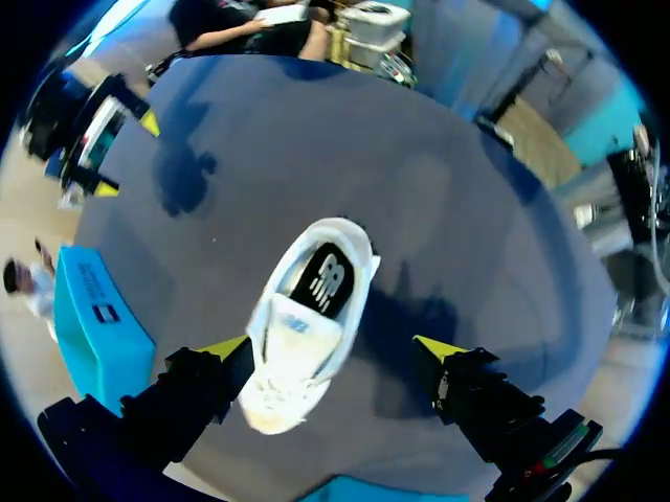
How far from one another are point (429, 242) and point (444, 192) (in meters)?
0.078

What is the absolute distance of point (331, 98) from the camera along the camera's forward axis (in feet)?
1.016

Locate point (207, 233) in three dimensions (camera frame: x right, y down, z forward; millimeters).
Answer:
(-194, -34, 303)

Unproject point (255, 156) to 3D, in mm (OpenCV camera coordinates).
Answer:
(-122, -157, 309)

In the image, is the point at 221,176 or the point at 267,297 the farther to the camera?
the point at 221,176

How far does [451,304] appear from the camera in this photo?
26.4cm

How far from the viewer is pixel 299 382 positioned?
7.27 inches

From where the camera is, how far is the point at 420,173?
0.934 ft

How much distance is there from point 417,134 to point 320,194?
0.596 feet

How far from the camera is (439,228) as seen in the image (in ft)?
0.903

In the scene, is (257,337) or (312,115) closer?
(257,337)

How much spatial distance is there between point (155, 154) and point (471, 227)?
2.083 feet

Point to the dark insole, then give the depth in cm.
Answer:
(327, 280), 24.0 cm

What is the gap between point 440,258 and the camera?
27.1 centimetres

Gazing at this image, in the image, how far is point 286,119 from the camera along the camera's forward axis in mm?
312

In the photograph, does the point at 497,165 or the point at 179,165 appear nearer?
the point at 497,165

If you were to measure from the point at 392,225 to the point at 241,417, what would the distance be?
0.380 m

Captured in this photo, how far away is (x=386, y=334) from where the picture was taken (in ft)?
0.877
